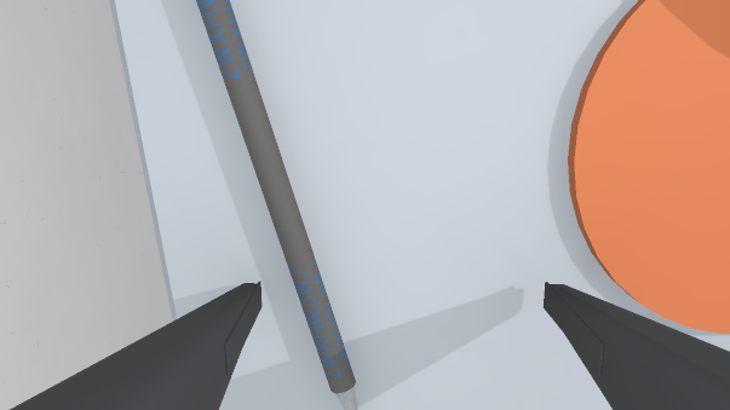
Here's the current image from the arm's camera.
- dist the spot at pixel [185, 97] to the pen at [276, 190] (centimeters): 3.2
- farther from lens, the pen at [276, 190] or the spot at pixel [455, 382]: spot at pixel [455, 382]
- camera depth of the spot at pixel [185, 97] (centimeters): 13.2
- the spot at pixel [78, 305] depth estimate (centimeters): 35.9
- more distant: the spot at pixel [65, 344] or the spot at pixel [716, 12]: spot at pixel [65, 344]
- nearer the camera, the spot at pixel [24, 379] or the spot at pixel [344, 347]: spot at pixel [344, 347]
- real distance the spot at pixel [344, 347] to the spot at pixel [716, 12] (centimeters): 12.4
